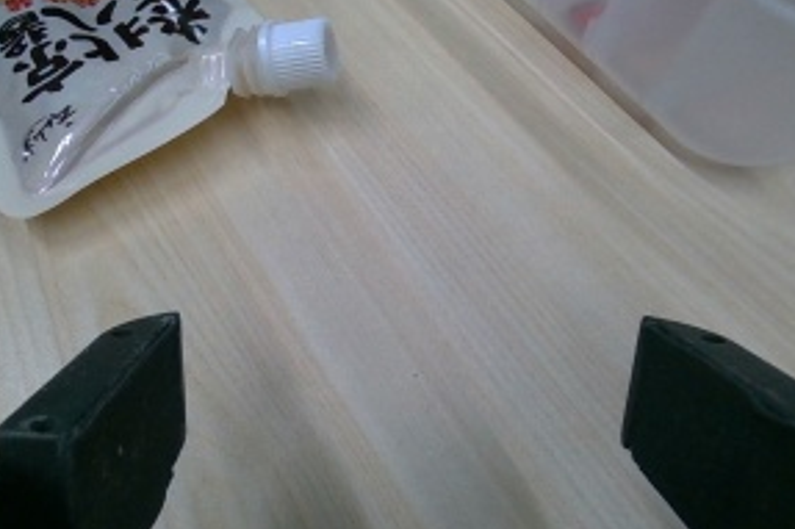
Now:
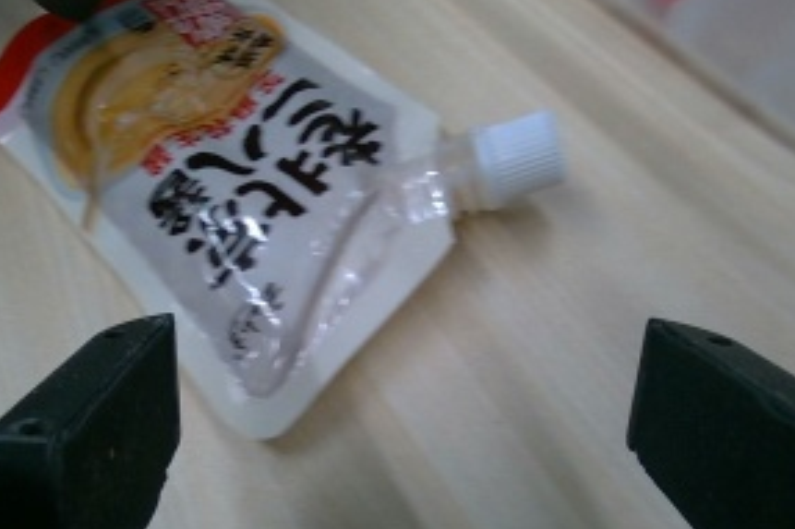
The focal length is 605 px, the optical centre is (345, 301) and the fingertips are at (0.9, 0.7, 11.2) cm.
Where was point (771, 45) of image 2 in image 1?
[667, 63]
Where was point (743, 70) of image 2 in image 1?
[646, 86]
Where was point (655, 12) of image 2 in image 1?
[575, 30]
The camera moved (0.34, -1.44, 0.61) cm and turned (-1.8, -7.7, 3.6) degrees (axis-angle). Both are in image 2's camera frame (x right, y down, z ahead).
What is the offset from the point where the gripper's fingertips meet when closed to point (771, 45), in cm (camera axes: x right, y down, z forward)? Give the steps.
Match in image 1: (667, 63)
Lens distortion: small
Without the rotation = (667, 63) rotated by (1.8, 7.7, -3.6) degrees = (767, -6)
Shift in y = -6 − 45 = -51 px
Pixels from centre = -6 − 301 = -307 px
Depth = (focal length × move down − pixels from centre × move ahead) / shift = (605 × (-1.44) − (-307) × 0.61) / (-51) = (-871.2 − (-187.27)) / (-51) = -683.93 / (-51) = 13.4 cm
Right of the camera ≈ 9.6 cm
Down from the camera ≈ -5.8 cm
Offset = (right, down, depth) − fingertips = (9.6, -5.8, 13.4) − (0.9, 0.7, 11.2) = (8.7, -6.5, 2.2) cm
Between the fingers? no
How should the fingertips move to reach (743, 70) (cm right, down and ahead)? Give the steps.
Match in image 1: (646, 86)
Lens distortion: small
Without the rotation = (646, 86) rotated by (1.8, 7.7, -3.6) degrees = (744, 23)
Shift in y = 23 − 70 = -47 px
Pixels from centre = 23 − 301 = -278 px
Depth = (focal length × move down − pixels from centre × move ahead) / shift = (605 × (-1.44) − (-278) × 0.61) / (-47) = (-871.2 − (-169.58)) / (-47) = -701.62 / (-47) = 14.9 cm
Right of the camera = (x − centre x) × depth / focal length = (743 − 345) × 14.9 / 605 = 9.8 cm
Down from the camera = (y − centre y) × depth / focal length = (70 − 301) × 14.9 / 605 = -5.7 cm
Offset = (right, down, depth) − fingertips = (9.8, -5.7, 14.9) − (0.9, 0.7, 11.2) = (8.9, -6.4, 3.7) cm
Between the fingers? no
